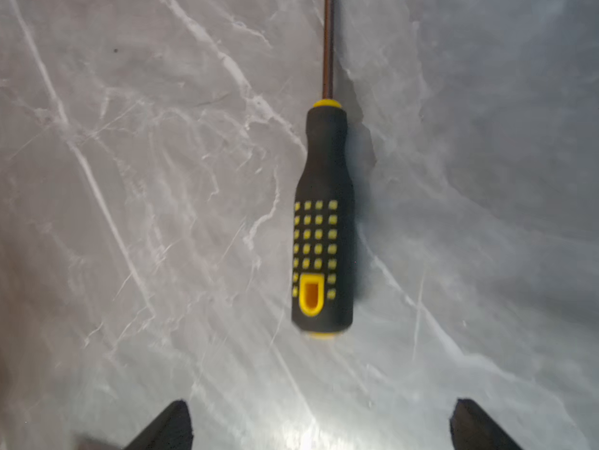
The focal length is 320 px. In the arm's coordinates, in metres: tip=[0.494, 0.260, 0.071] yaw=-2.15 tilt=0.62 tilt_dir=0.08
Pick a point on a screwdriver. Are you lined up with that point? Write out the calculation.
Screwdriver: pixel (323, 203)
Spot straight below the gripper: (368, 348)
Gap right in the image ≈ -0.013 m
Gap up in the image ≈ 0.062 m
Image right, in the arm's axes = (cos(yaw), sin(yaw)) = (cos(-2.15), sin(-2.15)) = (-0.547, -0.837)
Image up, in the arm's axes = (-sin(yaw), cos(yaw)) = (0.837, -0.547)
Move = gap right × image right + gap up × image up = -0.013 × (-0.547, -0.837) + 0.062 × (0.837, -0.547) = (0.059, -0.023) m
New position = tip + move = (0.494, 0.260) + (0.059, -0.023) = (0.553, 0.237) m
Distance to move = √(0.059² + (-0.023)²) = 0.063 m
Lined up (within 0.02 m)? 0.063 ≥ 0.02, so no
